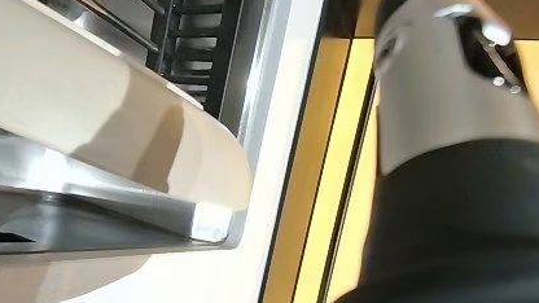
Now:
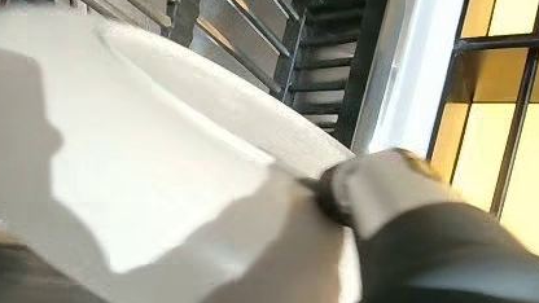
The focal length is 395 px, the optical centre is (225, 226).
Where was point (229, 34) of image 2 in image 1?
out of view
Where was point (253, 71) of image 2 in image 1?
out of view
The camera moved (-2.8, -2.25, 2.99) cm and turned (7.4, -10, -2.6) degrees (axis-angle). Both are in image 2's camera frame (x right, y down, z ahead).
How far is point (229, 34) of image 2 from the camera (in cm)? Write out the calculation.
In image 1: out of view, so can't triangulate
Estimated depth ≈ 27.8 cm
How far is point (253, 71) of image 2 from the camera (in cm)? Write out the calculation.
In image 1: out of view, so can't triangulate
Estimated depth ≈ 29.4 cm
